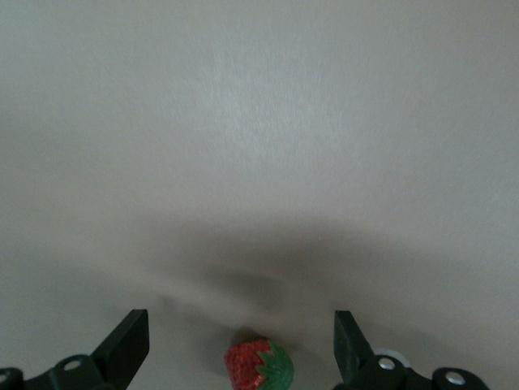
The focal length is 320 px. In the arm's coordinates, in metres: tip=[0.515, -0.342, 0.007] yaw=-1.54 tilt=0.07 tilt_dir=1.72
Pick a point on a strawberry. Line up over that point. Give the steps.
Strawberry: at (259, 366)
Where the gripper would land: (245, 306)
Gap right in the image ≈ 0.009 m
Gap up in the image ≈ -0.019 m
Image right, in the arm's axes = (cos(yaw), sin(yaw)) = (cos(-1.54), sin(-1.54)) = (0.031, -1.000)
Image up, in the arm's axes = (-sin(yaw), cos(yaw)) = (1.000, 0.031)
Move = gap right × image right + gap up × image up = 0.009 × (0.031, -1.000) + (-0.019) × (1.000, 0.031) = (-0.019, -0.010) m
New position = tip + move = (0.515, -0.342) + (-0.019, -0.010) = (0.496, -0.352) m
Length of the move = √((-0.019)² + (-0.010)²) = 0.021 m
Already lined up (within 0.02 m)? 0.021 ≥ 0.02, so no
